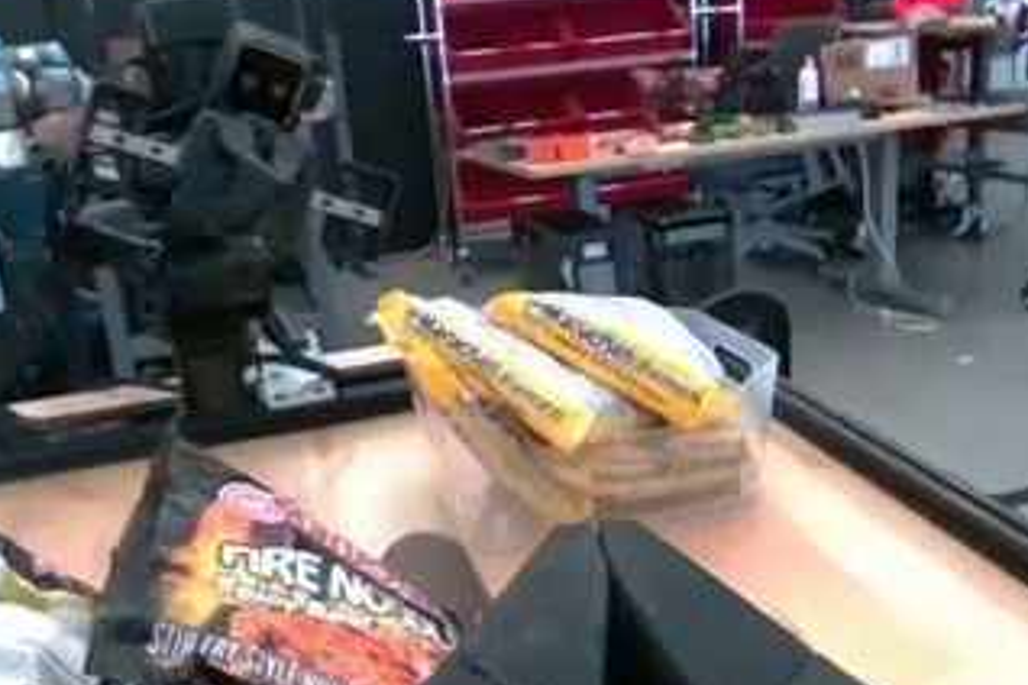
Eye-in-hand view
**In the real world, how long is the yellow Maruchan packet near (622, 340)?**
around 11.6 cm

**Where along the depth axis is the yellow Maruchan packet near (622, 340), counting from the camera?**
around 55.4 cm

